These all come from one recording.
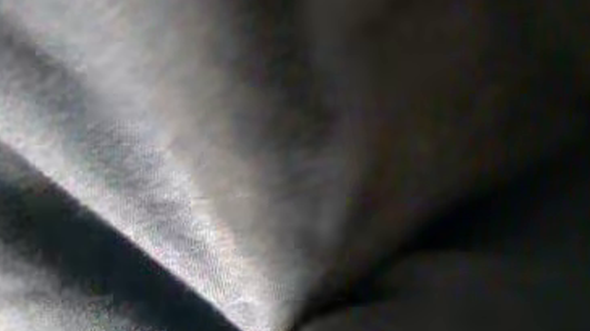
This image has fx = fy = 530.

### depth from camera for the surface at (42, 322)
16.5 cm

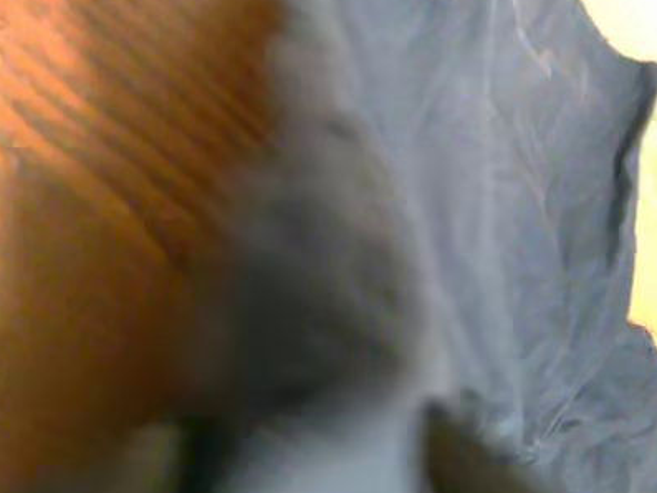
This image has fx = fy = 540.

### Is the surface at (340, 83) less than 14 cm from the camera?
nope

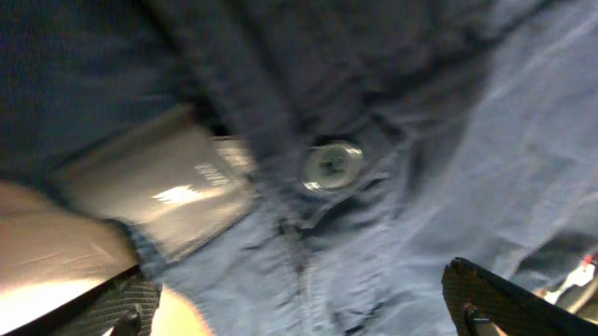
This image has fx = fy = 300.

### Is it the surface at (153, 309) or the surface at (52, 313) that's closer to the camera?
the surface at (52, 313)

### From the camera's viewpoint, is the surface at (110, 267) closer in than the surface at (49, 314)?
nope

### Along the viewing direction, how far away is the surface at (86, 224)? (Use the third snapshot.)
8.4 cm

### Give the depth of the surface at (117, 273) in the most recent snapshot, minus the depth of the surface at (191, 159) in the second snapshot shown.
-11.5 cm

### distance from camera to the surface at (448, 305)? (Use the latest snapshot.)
9.4 cm

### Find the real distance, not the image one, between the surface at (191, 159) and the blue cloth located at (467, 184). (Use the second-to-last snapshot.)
15.4 cm

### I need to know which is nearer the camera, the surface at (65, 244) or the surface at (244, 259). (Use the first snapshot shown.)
the surface at (244, 259)

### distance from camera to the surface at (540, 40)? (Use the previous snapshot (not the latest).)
34.0 cm

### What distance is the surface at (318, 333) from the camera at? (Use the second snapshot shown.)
22.9 cm

